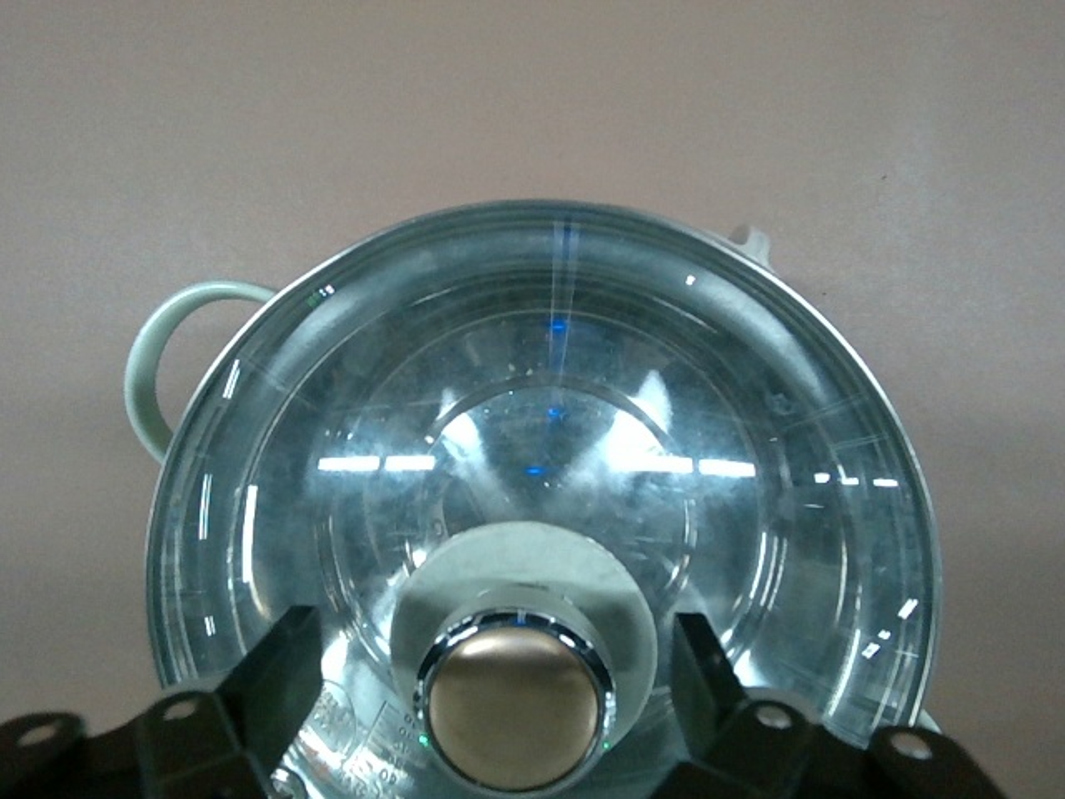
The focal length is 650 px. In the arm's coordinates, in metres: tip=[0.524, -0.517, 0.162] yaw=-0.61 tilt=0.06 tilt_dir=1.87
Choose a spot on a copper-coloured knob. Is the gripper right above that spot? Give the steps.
Copper-coloured knob: at (511, 708)
Spot straight below the gripper: (497, 650)
Error right in the picture ~ 0.006 m
Error up in the picture ~ 0.000 m
Picture right, in the arm's axes = (cos(yaw), sin(yaw)) = (cos(-0.61), sin(-0.61)) = (0.820, -0.573)
Picture up, in the arm's axes = (-sin(yaw), cos(yaw)) = (0.573, 0.820)
Move = error right * picture right + error up * picture up = 0.006 * (0.820, -0.573) + 0.000 * (0.573, 0.820) = (0.005, -0.003) m
New position = tip + move = (0.524, -0.517) + (0.005, -0.003) = (0.529, -0.520) m
Distance to move = sqrt(0.005**2 + (-0.003)**2) = 0.006 m
Lined up (within 0.02 m)? 0.006 < 0.02, so yes
